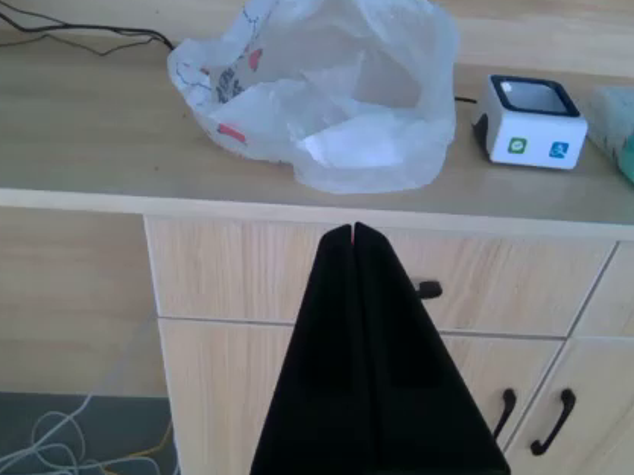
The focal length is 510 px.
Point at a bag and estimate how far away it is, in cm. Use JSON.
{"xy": [315, 90], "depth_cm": 39.2}
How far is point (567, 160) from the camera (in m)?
0.539
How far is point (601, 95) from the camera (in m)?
0.612
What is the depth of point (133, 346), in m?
1.223
